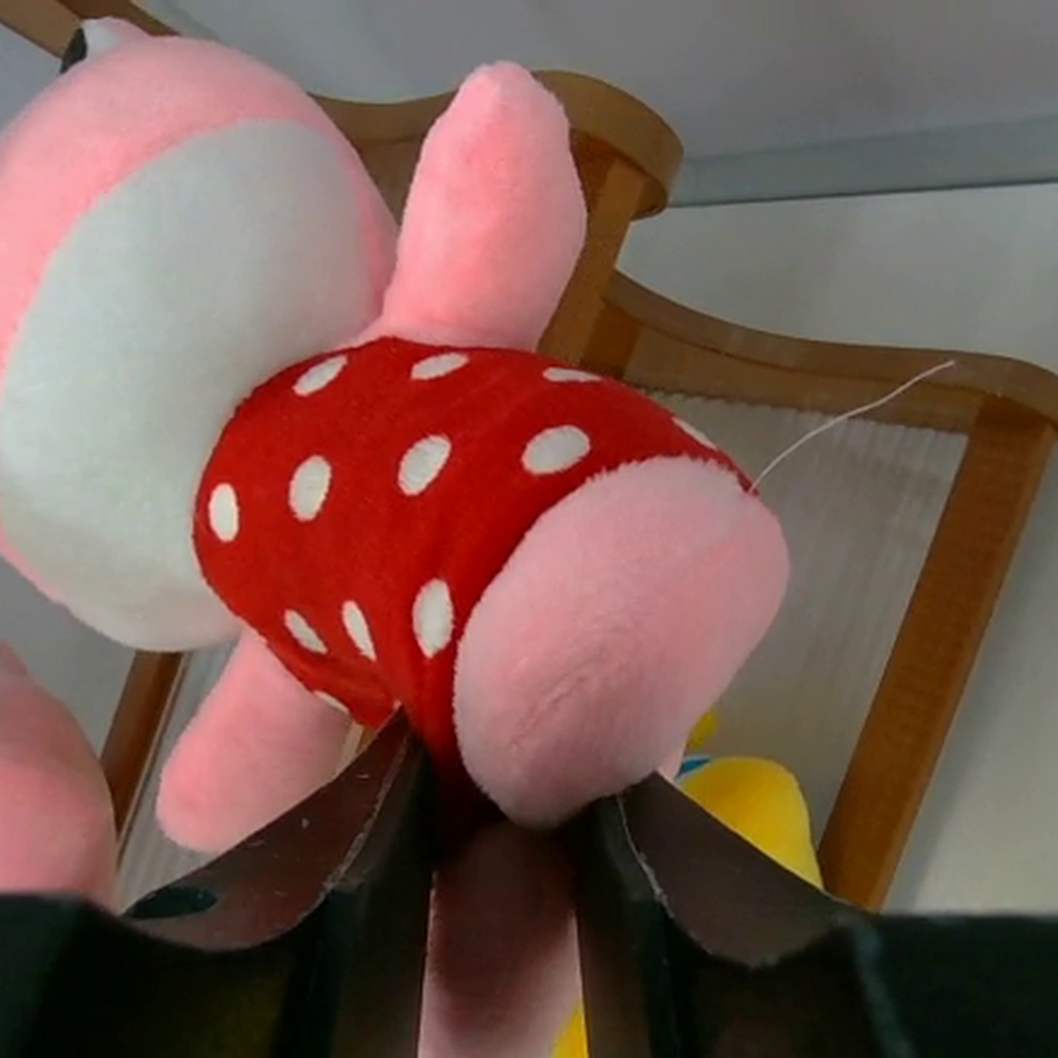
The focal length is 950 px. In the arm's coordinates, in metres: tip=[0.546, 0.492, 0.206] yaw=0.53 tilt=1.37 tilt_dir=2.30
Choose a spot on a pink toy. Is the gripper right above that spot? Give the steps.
Pink toy: at (397, 481)
Where the gripper would land: (505, 716)
Offset right in the picture ≈ 0.023 m (as if seen from straight overhead; perspective puts the point's pixel left of the landing spot)
Offset up in the picture ≈ 0.016 m
Picture right, in the arm's axes = (cos(yaw), sin(yaw)) = (cos(0.53), sin(0.53)) = (0.863, 0.506)
Picture up, in the arm's axes = (-sin(yaw), cos(yaw)) = (-0.506, 0.863)
Move = offset right × picture right + offset up × picture up = 0.023 × (0.863, 0.506) + 0.016 × (-0.506, 0.863) = (0.012, 0.025) m
New position = tip + move = (0.546, 0.492) + (0.012, 0.025) = (0.558, 0.517) m
Distance to move = √(0.012² + 0.025²) = 0.028 m
Lined up (within 0.02 m)? 0.028 ≥ 0.02, so no
